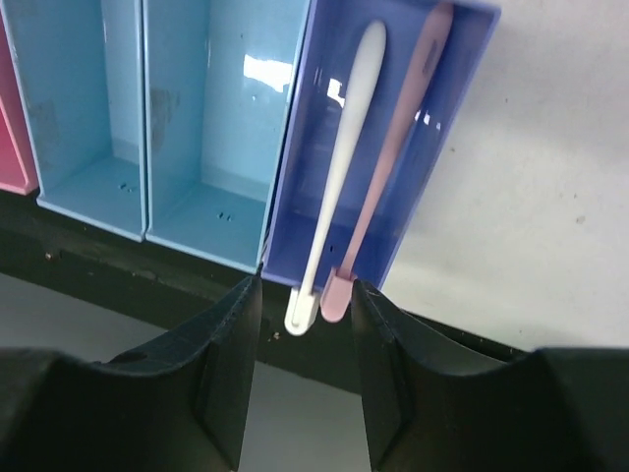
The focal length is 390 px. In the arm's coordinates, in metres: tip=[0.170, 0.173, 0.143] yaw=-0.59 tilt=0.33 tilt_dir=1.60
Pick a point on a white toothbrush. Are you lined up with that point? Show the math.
White toothbrush: pixel (342, 177)
Spot straight below the gripper: (338, 180)
Offset right in the image ≈ 0.002 m
Offset up in the image ≈ 0.001 m
Image right, in the arm's axes = (cos(yaw), sin(yaw)) = (cos(-0.59), sin(-0.59)) = (0.831, -0.556)
Image up, in the arm's axes = (-sin(yaw), cos(yaw)) = (0.556, 0.831)
Move = offset right * image right + offset up * image up = 0.002 * (0.831, -0.556) + 0.001 * (0.556, 0.831) = (0.002, 0.000) m
Goal = tip + move = (0.170, 0.173) + (0.002, 0.000) = (0.172, 0.173) m
Length of the move = sqrt(0.002^2 + 0.000^2) = 0.002 m
Lined up (within 0.02 m)? 0.002 < 0.02, so yes
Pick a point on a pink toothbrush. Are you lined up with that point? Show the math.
Pink toothbrush: pixel (384, 162)
Spot straight below the gripper: (338, 180)
Offset right in the image ≈ 0.025 m
Offset up in the image ≈ 0.011 m
Image right, in the arm's axes = (cos(yaw), sin(yaw)) = (cos(-0.59), sin(-0.59)) = (0.831, -0.556)
Image up, in the arm's axes = (-sin(yaw), cos(yaw)) = (0.556, 0.831)
Move = offset right * image right + offset up * image up = 0.025 * (0.831, -0.556) + 0.011 * (0.556, 0.831) = (0.027, -0.005) m
Goal = tip + move = (0.170, 0.173) + (0.027, -0.005) = (0.197, 0.168) m
Length of the move = sqrt(0.027^2 + (-0.005)^2) = 0.027 m
Lined up (within 0.02 m)? 0.027 >= 0.02, so no
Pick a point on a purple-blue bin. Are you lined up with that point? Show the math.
Purple-blue bin: pixel (453, 108)
Spot straight below the gripper: (338, 180)
Offset right in the image ≈ 0.052 m
Offset up in the image ≈ 0.049 m
Image right, in the arm's axes = (cos(yaw), sin(yaw)) = (cos(-0.59), sin(-0.59)) = (0.831, -0.556)
Image up, in the arm's axes = (-sin(yaw), cos(yaw)) = (0.556, 0.831)
Move = offset right * image right + offset up * image up = 0.052 * (0.831, -0.556) + 0.049 * (0.556, 0.831) = (0.070, 0.012) m
Goal = tip + move = (0.170, 0.173) + (0.070, 0.012) = (0.240, 0.185) m
Length of the move = sqrt(0.070^2 + 0.012^2) = 0.071 m
Lined up (within 0.02 m)? 0.071 >= 0.02, so no
